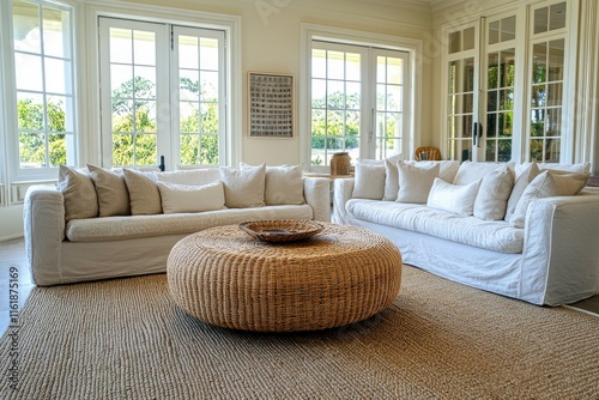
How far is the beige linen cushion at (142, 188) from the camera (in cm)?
359.4
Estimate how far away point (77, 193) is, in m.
3.34
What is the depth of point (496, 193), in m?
3.26
